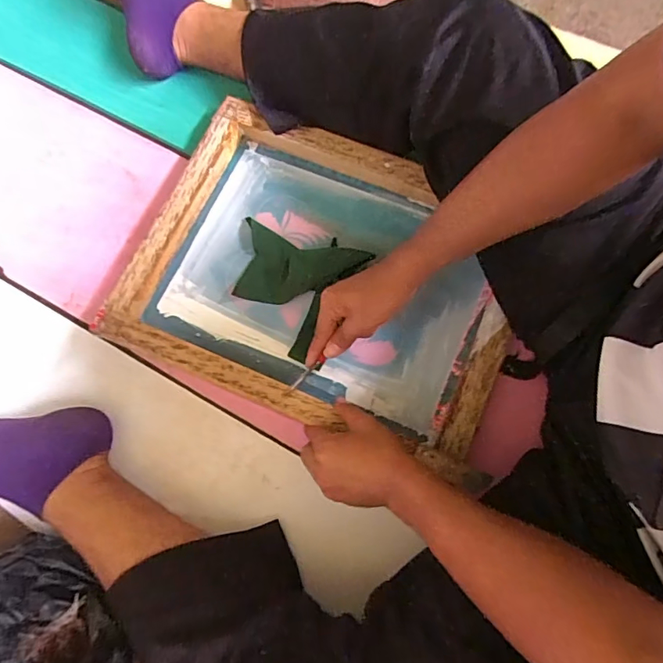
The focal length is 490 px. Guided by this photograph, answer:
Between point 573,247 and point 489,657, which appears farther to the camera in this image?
point 573,247

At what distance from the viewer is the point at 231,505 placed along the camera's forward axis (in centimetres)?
58.4

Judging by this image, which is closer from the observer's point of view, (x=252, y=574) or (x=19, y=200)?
(x=252, y=574)

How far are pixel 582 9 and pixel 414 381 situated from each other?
2.048ft

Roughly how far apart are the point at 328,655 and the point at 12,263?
61.2 centimetres

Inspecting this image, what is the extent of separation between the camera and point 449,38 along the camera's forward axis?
0.505 metres

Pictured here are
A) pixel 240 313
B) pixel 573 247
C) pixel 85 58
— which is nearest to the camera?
pixel 573 247

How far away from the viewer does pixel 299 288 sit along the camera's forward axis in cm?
63.9

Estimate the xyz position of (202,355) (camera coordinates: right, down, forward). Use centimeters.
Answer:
(-15.5, 2.9, 59.1)

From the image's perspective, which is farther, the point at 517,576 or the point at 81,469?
the point at 81,469

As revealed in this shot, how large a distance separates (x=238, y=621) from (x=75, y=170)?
2.025 ft

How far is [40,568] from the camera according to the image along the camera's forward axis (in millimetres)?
533

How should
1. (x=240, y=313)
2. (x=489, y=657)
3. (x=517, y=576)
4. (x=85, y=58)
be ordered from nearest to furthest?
(x=517, y=576), (x=489, y=657), (x=240, y=313), (x=85, y=58)

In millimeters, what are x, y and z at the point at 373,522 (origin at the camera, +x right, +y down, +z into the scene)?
(46, 212, 546)

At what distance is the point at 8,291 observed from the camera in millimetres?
651

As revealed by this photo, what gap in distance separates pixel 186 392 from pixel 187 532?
164 millimetres

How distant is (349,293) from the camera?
52.9 centimetres

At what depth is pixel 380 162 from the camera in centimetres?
64.8

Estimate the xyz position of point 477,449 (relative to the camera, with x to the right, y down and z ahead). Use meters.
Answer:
(0.169, 0.137, 0.574)

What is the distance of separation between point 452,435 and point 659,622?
0.869 ft

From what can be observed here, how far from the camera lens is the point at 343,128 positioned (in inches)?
25.99

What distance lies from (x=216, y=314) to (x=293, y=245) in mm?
137

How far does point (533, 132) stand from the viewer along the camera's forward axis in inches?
16.49
